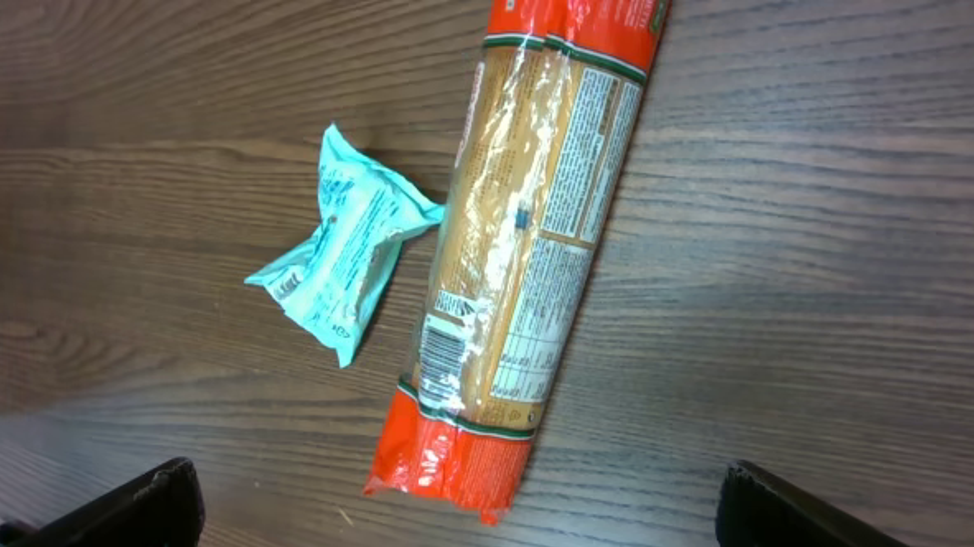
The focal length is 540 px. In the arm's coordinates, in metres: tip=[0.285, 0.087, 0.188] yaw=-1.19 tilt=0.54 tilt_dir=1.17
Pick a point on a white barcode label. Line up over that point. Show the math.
White barcode label: at (445, 340)
Where the gripper would land: (608, 340)
Gap right in the image: about -0.071 m
Gap up in the image: about 0.003 m
Image right, in the arm's axes = (cos(yaw), sin(yaw)) = (cos(-1.19), sin(-1.19)) = (0.372, -0.928)
Image up, in the arm's axes = (-sin(yaw), cos(yaw)) = (0.928, 0.372)
Move = gap right * image right + gap up * image up = -0.071 * (0.372, -0.928) + 0.003 * (0.928, 0.372) = (-0.024, 0.067) m
Target = tip + move = (0.285, 0.087) + (-0.024, 0.067) = (0.261, 0.154) m
Distance to move = sqrt((-0.024)^2 + 0.067^2) = 0.071 m
Lined up before moving (within 0.02 m)? 0.071 >= 0.02, so no
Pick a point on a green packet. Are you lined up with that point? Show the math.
Green packet: at (323, 280)
Where the gripper would land: (608, 340)
Gap right in the image: about -0.158 m
Gap up in the image: about 0.029 m
Image right, in the arm's axes = (cos(yaw), sin(yaw)) = (cos(-1.19), sin(-1.19)) = (0.372, -0.928)
Image up, in the arm's axes = (-sin(yaw), cos(yaw)) = (0.928, 0.372)
Move = gap right * image right + gap up * image up = -0.158 * (0.372, -0.928) + 0.029 * (0.928, 0.372) = (-0.032, 0.157) m
Target = tip + move = (0.285, 0.087) + (-0.032, 0.157) = (0.253, 0.244) m
Distance to move = sqrt((-0.032)^2 + 0.157^2) = 0.160 m
Lined up (within 0.02 m)? 0.160 >= 0.02, so no
